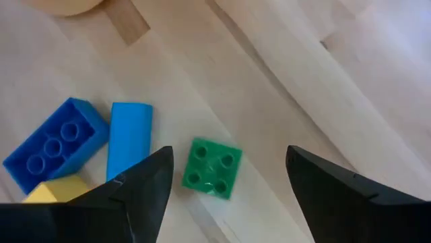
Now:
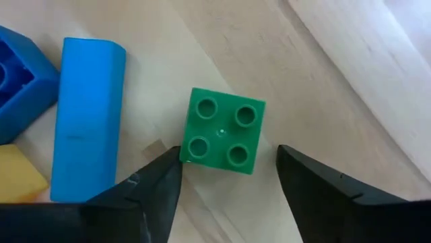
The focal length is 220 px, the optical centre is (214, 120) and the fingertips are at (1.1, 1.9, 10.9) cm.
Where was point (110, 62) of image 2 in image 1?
[142, 118]
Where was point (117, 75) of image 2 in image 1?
[147, 125]
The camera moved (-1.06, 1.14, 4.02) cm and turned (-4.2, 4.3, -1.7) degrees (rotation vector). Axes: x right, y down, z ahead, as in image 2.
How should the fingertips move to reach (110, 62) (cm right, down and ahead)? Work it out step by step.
Match in image 1: (142, 118)
Lens distortion: small
Without the rotation = (142, 118) rotated by (4.2, -4.3, 1.7) degrees = (123, 99)
Parallax in y = 99 - 62 = 37 px
Pixels from centre = 99 - 120 = -21 px
Depth = (focal length * move down - pixels from centre * move ahead) / parallax = (220 * 1.14 - (-21) * 4.02) / 37 = (250.8 - (-84.42)) / 37 = 335.22 / 37 = 9.1 cm
Right of the camera = (x - centre x) * depth / focal length = (110 - 214) * 9.1 / 220 = -4.3 cm
Down from the camera = (y - centre y) * depth / focal length = (62 - 120) * 9.1 / 220 = -2.4 cm
From the fingertips = (right, down, depth) - fingertips = (-4.3, -2.4, 9.1) - (1.1, 1.9, 10.9) = (-5.4, -4.3, -1.8) cm
Is that point where the fingertips would close? no
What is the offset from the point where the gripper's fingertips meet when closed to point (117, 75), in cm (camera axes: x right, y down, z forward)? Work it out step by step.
Match in image 1: (147, 125)
Lens distortion: small
Without the rotation = (147, 125) rotated by (4.2, -4.3, 1.7) degrees = (129, 106)
Parallax in y = 106 - 75 = 31 px
Pixels from centre = 106 - 120 = -14 px
Depth = (focal length * move down - pixels from centre * move ahead) / parallax = (220 * 1.14 - (-14) * 4.02) / 31 = (250.8 - (-56.28)) / 31 = 307.08 / 31 = 9.9 cm
Right of the camera = (x - centre x) * depth / focal length = (117 - 214) * 9.9 / 220 = -4.4 cm
Down from the camera = (y - centre y) * depth / focal length = (75 - 120) * 9.9 / 220 = -2.0 cm
From the fingertips = (right, down, depth) - fingertips = (-4.4, -2.0, 9.9) - (1.1, 1.9, 10.9) = (-5.5, -3.9, -1.0) cm
Is that point where the fingertips would close? no
